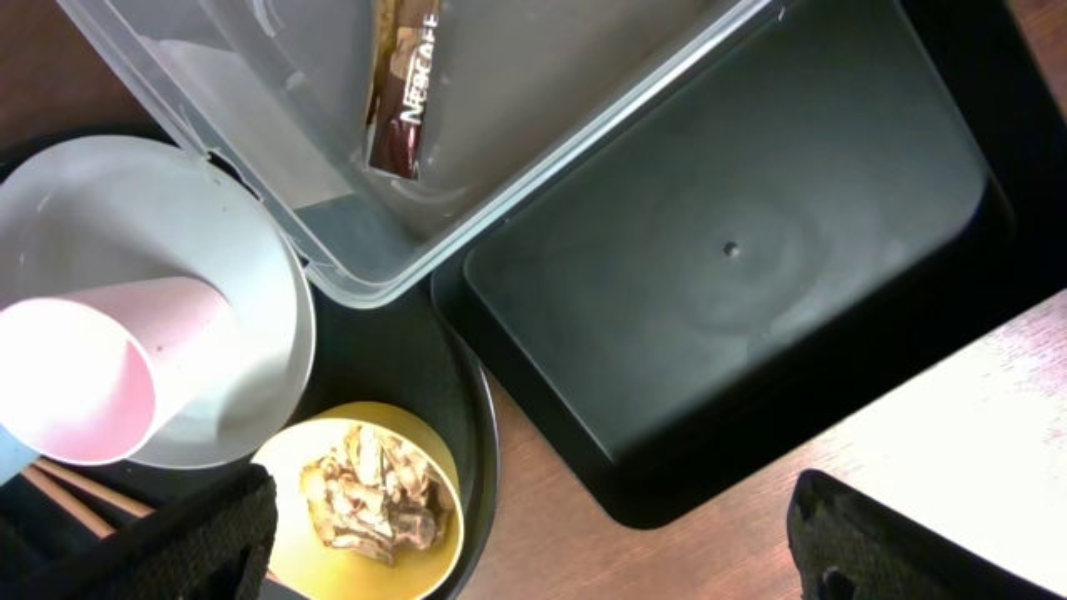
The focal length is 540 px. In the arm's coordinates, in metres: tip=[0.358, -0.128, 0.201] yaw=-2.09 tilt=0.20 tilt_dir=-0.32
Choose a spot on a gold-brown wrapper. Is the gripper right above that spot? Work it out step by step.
Gold-brown wrapper: pixel (409, 100)
Going straight down, the gripper lands at: (546, 275)
Gap right in the picture ≈ -0.062 m
Gap up in the picture ≈ 0.087 m
Picture right, in the arm's axes = (cos(yaw), sin(yaw)) = (cos(-2.09), sin(-2.09)) = (-0.496, -0.868)
Picture up, in the arm's axes = (-sin(yaw), cos(yaw)) = (0.868, -0.496)
Move = gap right × picture right + gap up × picture up = -0.062 × (-0.496, -0.868) + 0.087 × (0.868, -0.496) = (0.106, 0.011) m
Target = tip + move = (0.358, -0.128) + (0.106, 0.011) = (0.464, -0.117) m
Length of the move = √(0.106² + 0.011²) = 0.107 m
Lined up (within 0.02 m)? 0.107 ≥ 0.02, so no
